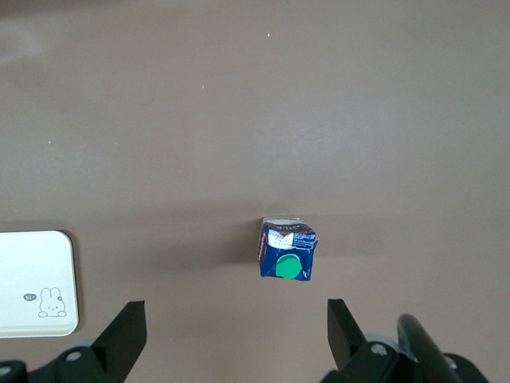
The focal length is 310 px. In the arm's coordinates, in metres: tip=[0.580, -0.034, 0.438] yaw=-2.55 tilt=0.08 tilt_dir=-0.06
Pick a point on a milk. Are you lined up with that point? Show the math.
Milk: pixel (286, 252)
Going straight down, the gripper lands at: (264, 208)
Gap right in the image ≈ 0.035 m
Gap up in the image ≈ -0.036 m
Image right, in the arm's axes = (cos(yaw), sin(yaw)) = (cos(-2.55), sin(-2.55)) = (-0.830, -0.558)
Image up, in the arm's axes = (-sin(yaw), cos(yaw)) = (0.558, -0.830)
Move = gap right × image right + gap up × image up = 0.035 × (-0.830, -0.558) + (-0.036) × (0.558, -0.830) = (-0.049, 0.010) m
Target = tip + move = (0.580, -0.034) + (-0.049, 0.010) = (0.531, -0.024) m
Distance to move = √((-0.049)² + 0.010²) = 0.050 m
Lined up (within 0.02 m)? 0.050 ≥ 0.02, so no
